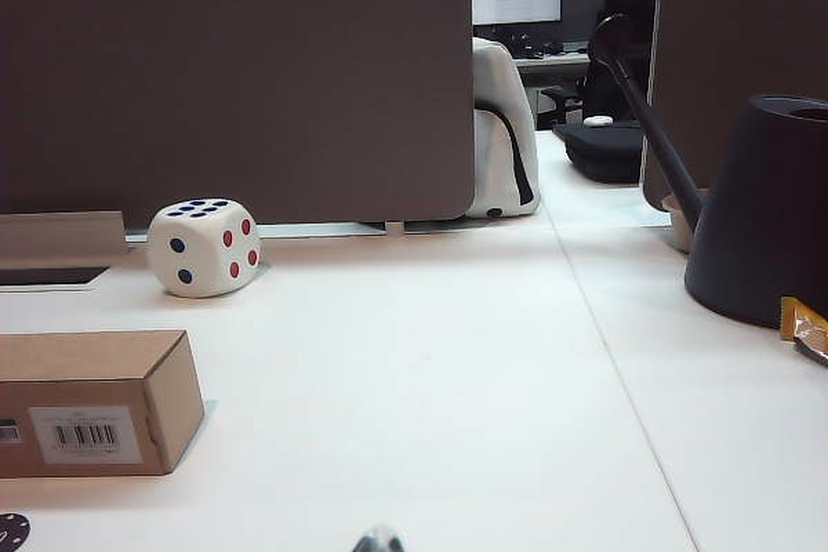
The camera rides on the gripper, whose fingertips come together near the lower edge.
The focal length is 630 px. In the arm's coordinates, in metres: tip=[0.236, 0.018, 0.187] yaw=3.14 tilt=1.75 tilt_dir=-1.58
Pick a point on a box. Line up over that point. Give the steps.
Box: at (97, 403)
Going straight down, the gripper lands: below the image
Gap right in the image ≈ -0.197 m
Gap up in the image ≈ 0.235 m
Image right, in the arm's axes = (cos(yaw), sin(yaw)) = (cos(3.14), sin(3.14)) = (-1.000, 0.002)
Image up, in the arm's axes = (-sin(yaw), cos(yaw)) = (-0.002, -1.000)
Move = gap right × image right + gap up × image up = -0.197 × (-1.000, 0.002) + 0.235 × (-0.002, -1.000) = (0.197, -0.235) m
Goal = tip + move = (0.236, 0.018) + (0.197, -0.235) = (0.433, -0.217) m
Length of the move = √(0.197² + (-0.235)²) = 0.307 m
Lined up before moving (within 0.02 m)? 0.307 ≥ 0.02, so no
